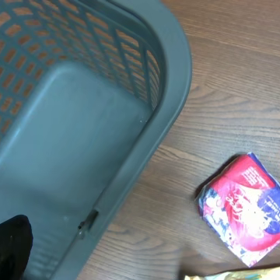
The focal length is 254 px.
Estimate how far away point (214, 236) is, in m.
0.439
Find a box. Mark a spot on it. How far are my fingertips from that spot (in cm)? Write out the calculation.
Where the fingertips would meet: pixel (156, 230), depth ~ 9.5 cm
Box: pixel (250, 209), depth ~ 37.7 cm
Ahead = object depth - fingertip depth = 37.7 - 9.5 = 28.2 cm
Right of the fingertips ~ 13.9 cm
Down from the fingertips ~ 6.9 cm
Straight-line distance = sqrt(ahead**2 + right**2 + down**2) = sqrt(28.2**2 + 13.9**2 + 6.9**2) = 32.2 cm
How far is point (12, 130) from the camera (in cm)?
45.3
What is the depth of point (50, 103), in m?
0.459
